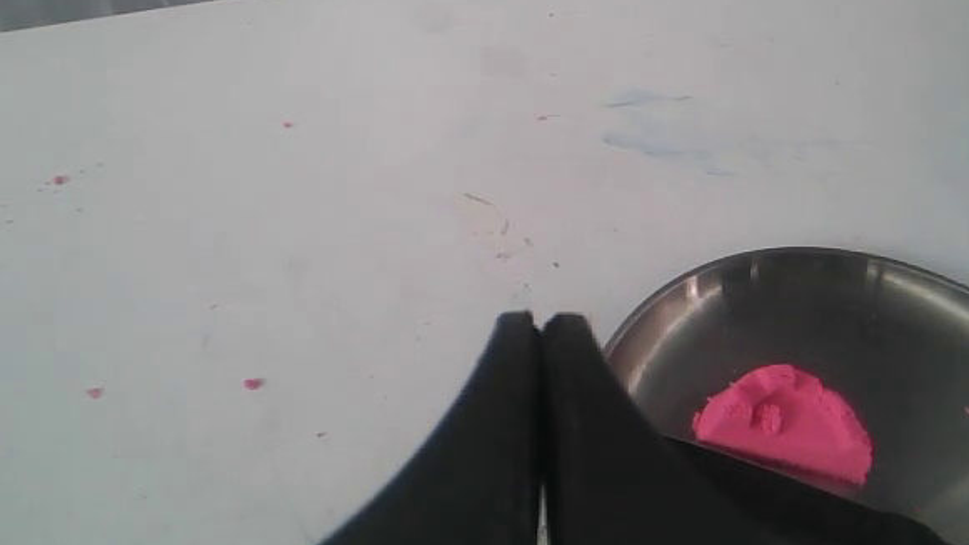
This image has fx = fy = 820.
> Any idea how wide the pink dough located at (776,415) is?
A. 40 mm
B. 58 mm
A
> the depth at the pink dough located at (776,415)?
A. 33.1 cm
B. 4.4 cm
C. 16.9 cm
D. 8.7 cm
A
